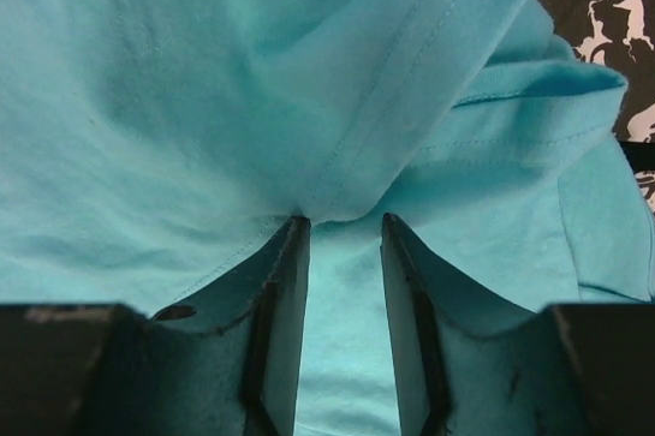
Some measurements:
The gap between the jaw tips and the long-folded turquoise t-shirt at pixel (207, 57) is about 65 mm.
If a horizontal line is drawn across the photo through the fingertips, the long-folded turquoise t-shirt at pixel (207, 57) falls above it.
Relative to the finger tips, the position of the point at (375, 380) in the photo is lower.
